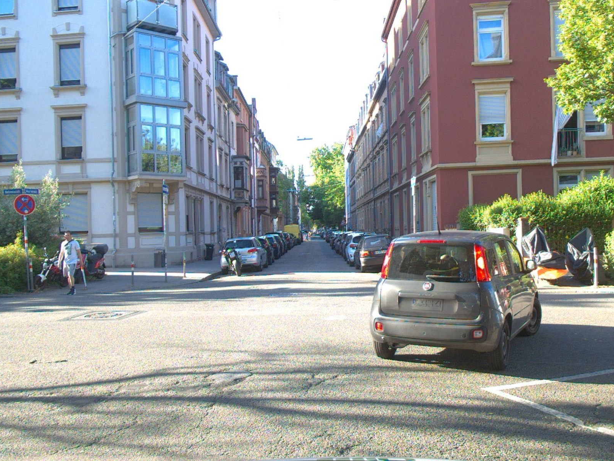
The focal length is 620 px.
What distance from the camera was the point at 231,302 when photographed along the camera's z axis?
44.2 feet

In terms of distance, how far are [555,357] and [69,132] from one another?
2674cm

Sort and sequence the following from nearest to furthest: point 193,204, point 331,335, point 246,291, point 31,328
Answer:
point 331,335
point 31,328
point 246,291
point 193,204

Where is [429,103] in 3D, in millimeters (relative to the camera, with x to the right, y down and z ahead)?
(5650, -5600, 28431)

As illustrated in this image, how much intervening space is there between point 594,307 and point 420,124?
21.1 m

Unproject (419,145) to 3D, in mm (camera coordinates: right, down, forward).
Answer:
(5779, -4177, 31695)

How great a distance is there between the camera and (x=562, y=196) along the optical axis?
23.1m

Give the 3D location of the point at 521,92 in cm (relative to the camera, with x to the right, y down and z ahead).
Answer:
(903, -552, 2571)

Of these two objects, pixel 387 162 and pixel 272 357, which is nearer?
pixel 272 357

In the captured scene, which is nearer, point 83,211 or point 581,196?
point 581,196

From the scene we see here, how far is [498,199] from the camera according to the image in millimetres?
25961

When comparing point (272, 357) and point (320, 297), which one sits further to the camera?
point (320, 297)

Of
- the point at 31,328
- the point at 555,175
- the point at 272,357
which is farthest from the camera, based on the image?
the point at 555,175

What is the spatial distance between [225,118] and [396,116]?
47.1ft

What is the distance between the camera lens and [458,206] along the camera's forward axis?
26.2 metres

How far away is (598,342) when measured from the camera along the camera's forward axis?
27.6 feet

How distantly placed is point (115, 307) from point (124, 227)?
53.2ft

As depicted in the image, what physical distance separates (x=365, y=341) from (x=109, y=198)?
75.1ft

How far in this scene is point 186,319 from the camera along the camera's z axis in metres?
11.1

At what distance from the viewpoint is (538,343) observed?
840 centimetres

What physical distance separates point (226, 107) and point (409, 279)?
41559 millimetres

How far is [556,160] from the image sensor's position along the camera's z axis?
25306 millimetres

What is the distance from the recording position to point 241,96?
5586 cm
